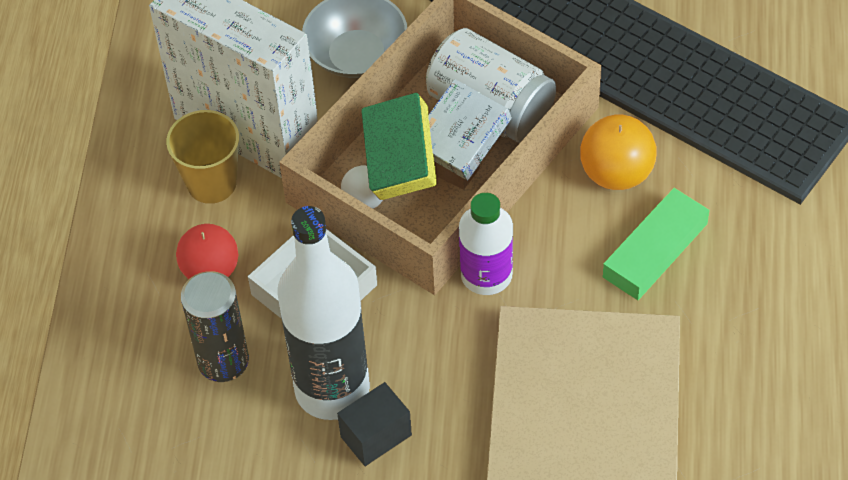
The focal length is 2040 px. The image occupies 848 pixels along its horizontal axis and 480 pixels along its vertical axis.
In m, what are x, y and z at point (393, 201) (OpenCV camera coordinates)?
(-0.033, -0.041, 2.179)

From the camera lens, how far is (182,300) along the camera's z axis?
196.7 cm

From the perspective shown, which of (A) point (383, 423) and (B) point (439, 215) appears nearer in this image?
(A) point (383, 423)

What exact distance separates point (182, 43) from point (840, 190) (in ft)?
2.337

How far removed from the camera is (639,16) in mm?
2294

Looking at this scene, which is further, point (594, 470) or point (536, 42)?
point (536, 42)

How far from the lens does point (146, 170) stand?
87.24 inches

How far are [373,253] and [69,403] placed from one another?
349mm

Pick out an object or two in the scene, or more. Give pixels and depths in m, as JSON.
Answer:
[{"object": "block", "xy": [655, 244], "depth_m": 2.110}, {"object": "jar", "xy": [493, 79], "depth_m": 2.164}]

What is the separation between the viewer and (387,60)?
7.196 ft

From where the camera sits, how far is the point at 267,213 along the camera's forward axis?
2.179 meters

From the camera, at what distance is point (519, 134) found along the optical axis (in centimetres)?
217.7

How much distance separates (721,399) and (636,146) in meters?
0.283

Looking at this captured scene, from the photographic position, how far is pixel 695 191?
2177mm

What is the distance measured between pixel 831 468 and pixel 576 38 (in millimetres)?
578

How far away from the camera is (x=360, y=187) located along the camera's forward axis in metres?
2.137

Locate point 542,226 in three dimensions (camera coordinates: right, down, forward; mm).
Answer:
(125, -14, 2158)
